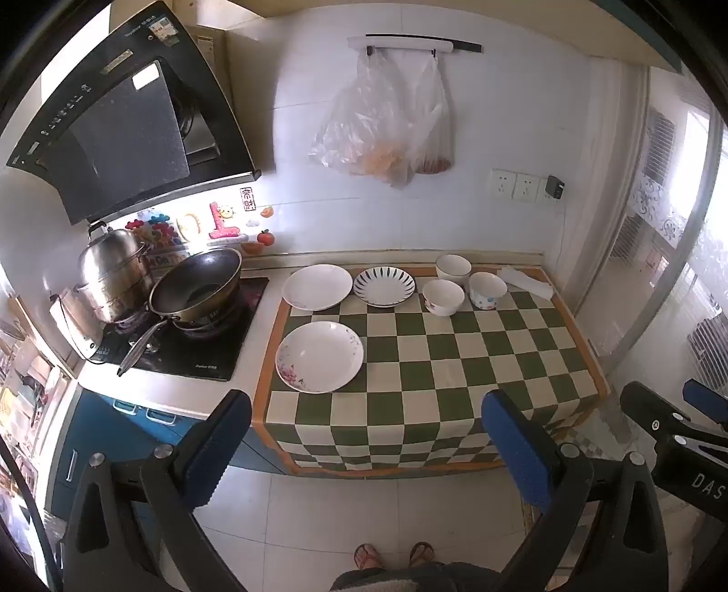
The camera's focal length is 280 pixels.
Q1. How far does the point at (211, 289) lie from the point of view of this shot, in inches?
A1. Roughly 29.8 inches from the viewpoint.

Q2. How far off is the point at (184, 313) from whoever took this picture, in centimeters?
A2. Estimated at 57.8 centimeters.

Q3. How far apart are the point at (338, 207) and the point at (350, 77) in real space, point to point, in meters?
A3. 0.388 meters

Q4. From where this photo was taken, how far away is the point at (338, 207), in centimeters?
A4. 78.6 centimeters, roughly.

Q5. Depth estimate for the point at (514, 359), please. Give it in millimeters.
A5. Around 617 millimeters.

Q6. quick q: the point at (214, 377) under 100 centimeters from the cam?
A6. Yes.

